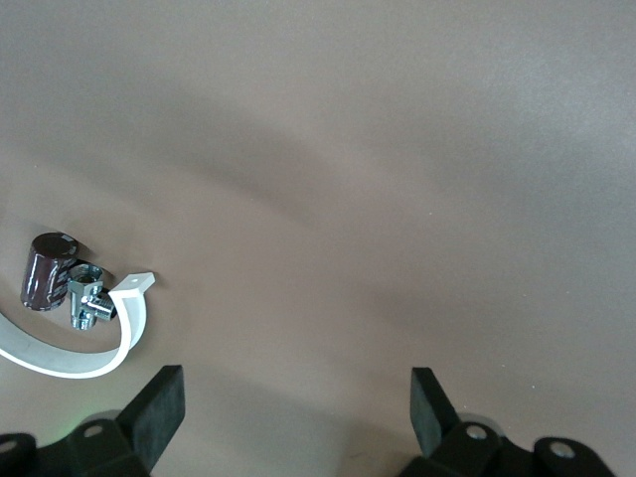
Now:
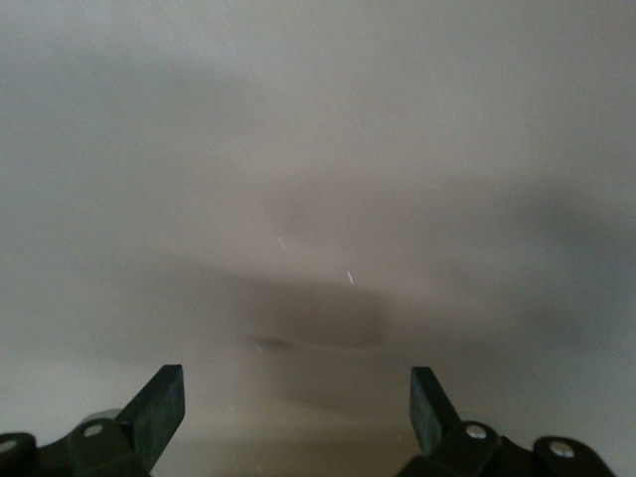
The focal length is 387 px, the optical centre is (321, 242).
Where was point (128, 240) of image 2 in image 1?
[421, 353]
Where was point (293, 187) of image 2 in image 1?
[523, 347]
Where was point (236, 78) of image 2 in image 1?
[517, 299]
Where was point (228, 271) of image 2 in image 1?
[467, 375]
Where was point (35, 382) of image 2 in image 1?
[334, 401]
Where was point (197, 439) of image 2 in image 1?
[408, 441]
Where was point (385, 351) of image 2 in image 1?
[534, 423]
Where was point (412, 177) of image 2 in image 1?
[589, 355]
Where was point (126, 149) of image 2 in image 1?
[442, 317]
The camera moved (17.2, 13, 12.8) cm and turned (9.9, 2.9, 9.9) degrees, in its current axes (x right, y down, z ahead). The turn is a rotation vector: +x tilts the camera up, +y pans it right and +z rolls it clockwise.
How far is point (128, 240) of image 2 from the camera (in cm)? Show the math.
Same point in image 1: (421, 353)
Lens distortion: small
Without the rotation = (421, 353) rotated by (-9.9, -2.9, -9.9) degrees = (430, 409)
Shift in x = 430 - 128 = 302 px
Pixels from centre = 430 - 321 = 109 px
Depth = (focal length * move right - pixels from centre * move ahead) / shift = (387 * 17.2 - 109 * 12.8) / 302 = (6656.4 - 1395.2) / 302 = 5261.2 / 302 = 17.4 cm
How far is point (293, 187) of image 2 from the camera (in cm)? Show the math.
Same point in image 1: (523, 347)
Lens distortion: small
Without the rotation = (523, 347) rotated by (-9.9, -2.9, -9.9) degrees = (530, 382)
Shift in x = 530 - 293 = 237 px
Pixels from centre = 530 - 321 = 209 px
Depth = (focal length * move right - pixels from centre * move ahead) / shift = (387 * 17.2 - 209 * 12.8) / 237 = (6656.4 - 2675.2) / 237 = 3981.2 / 237 = 16.8 cm
